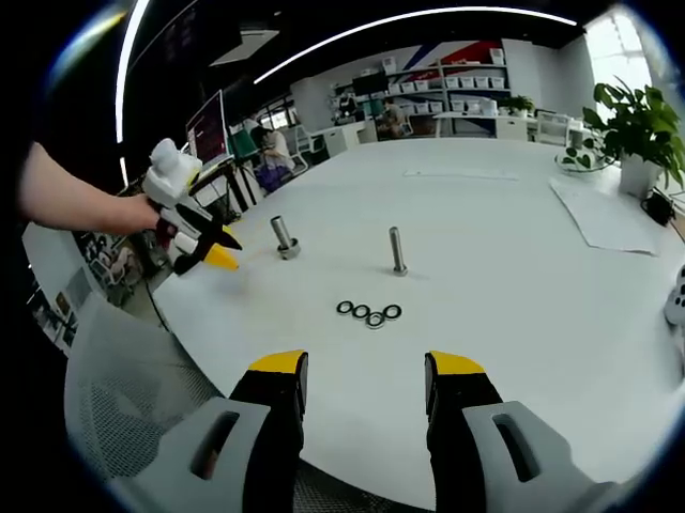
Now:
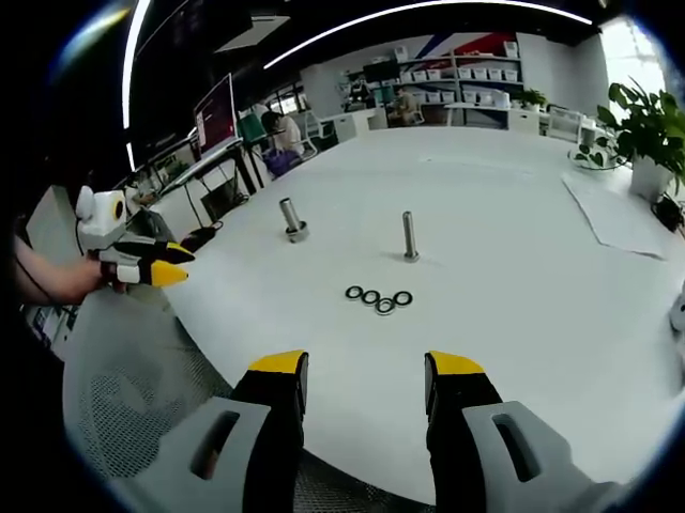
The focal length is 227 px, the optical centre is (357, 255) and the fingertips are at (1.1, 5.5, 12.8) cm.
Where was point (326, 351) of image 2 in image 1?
[321, 364]
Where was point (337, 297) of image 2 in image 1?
[329, 312]
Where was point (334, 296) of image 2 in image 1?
[326, 311]
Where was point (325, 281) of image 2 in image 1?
[317, 297]
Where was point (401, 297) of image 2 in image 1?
[390, 310]
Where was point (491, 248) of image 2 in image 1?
[479, 258]
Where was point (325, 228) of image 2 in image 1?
[317, 244]
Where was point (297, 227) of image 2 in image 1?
[288, 244]
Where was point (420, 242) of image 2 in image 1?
[407, 256]
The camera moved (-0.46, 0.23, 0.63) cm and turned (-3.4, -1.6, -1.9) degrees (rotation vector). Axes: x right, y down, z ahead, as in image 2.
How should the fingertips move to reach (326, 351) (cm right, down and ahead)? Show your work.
Same point in image 1: (321, 364)
Lens distortion: small
With the camera's turn undone = (321, 364) rotated by (3.4, 1.6, 1.9) degrees = (325, 346)
Parallax in y = 346 − 351 = -5 px, too small to triangulate
Estimated depth ≈ 19.1 cm
Right of the camera ≈ -2.8 cm
Down from the camera ≈ 8.7 cm
Offset = (right, down, depth) − fingertips = (-2.8, 8.7, 19.1) − (1.1, 5.5, 12.8) = (-3.9, 3.2, 6.3) cm
If I closed now, would that point be between the fingertips? no
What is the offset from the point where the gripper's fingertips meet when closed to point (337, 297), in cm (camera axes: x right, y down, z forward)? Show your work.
Same point in image 1: (329, 312)
Lens distortion: small
With the camera's turn undone = (329, 312) rotated by (3.4, 1.6, 1.9) degrees = (334, 297)
Parallax in x = 334 − 337 = -3 px, too small to triangulate
Estimated depth ≈ 24.0 cm
Right of the camera ≈ -2.2 cm
Down from the camera ≈ 4.6 cm
Offset = (right, down, depth) − fingertips = (-2.2, 4.6, 24.0) − (1.1, 5.5, 12.8) = (-3.3, -0.9, 11.2) cm
If I closed now, would that point be between the fingertips? no
